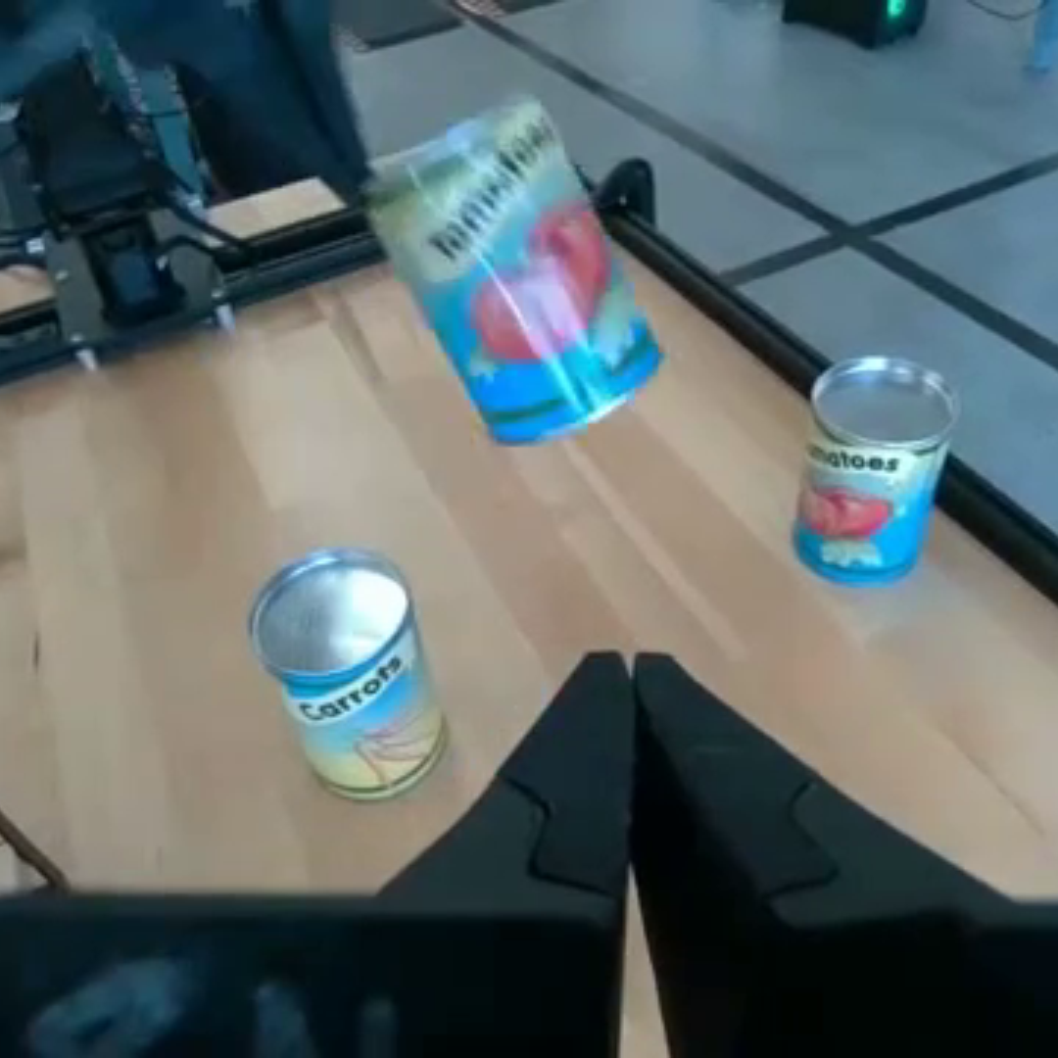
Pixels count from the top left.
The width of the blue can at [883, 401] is 6.1 cm.
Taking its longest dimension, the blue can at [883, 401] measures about 11.4 cm.
